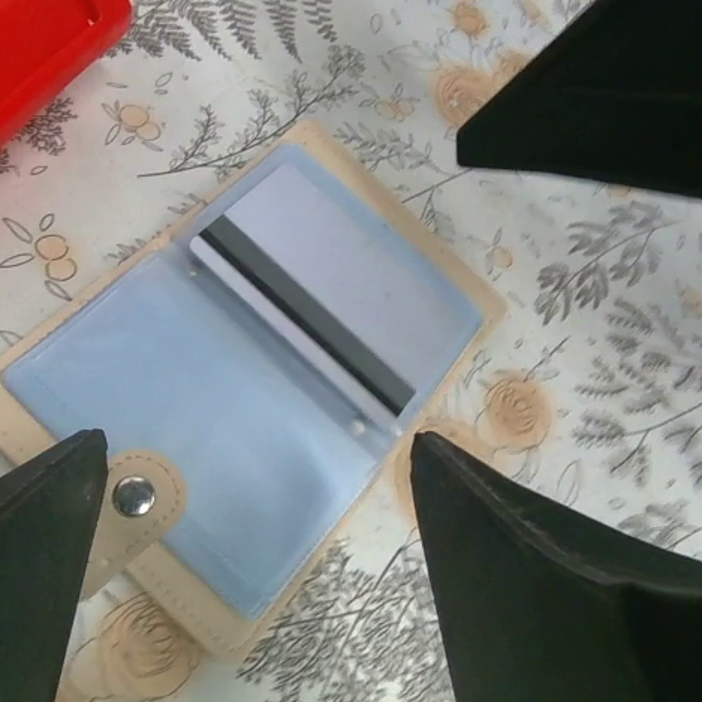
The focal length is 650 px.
The gripper's remaining advance to be level with the card holder near [255, 355] is 5 cm.
